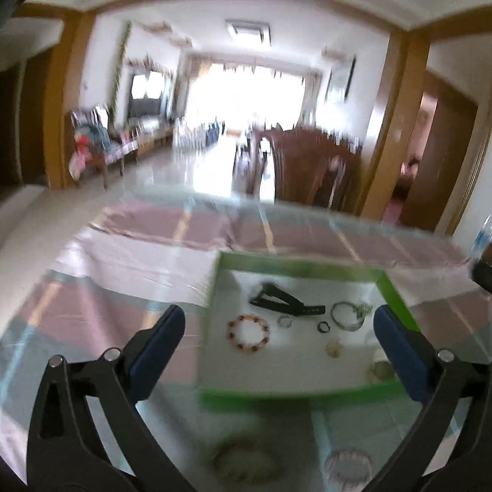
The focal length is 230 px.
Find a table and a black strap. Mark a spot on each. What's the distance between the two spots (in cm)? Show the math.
Table: at (89, 303), depth ≈ 24.8 cm
Black strap: at (284, 303), depth ≈ 34.4 cm
Difference in the image plane ≈ 28.7 cm
Depth difference = 34.4 − 24.8 = 9.6 cm
Total distance = √(difference in the image plane² + depth difference²) = √(28.7² + 9.6²) = 30.3 cm
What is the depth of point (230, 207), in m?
0.61
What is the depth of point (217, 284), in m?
0.32
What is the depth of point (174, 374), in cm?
21.7
